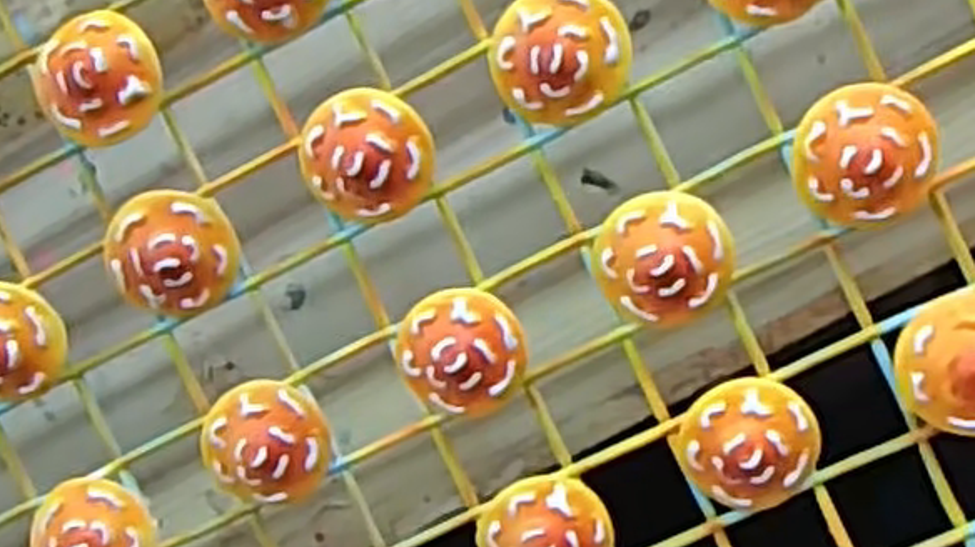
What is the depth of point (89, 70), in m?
0.171
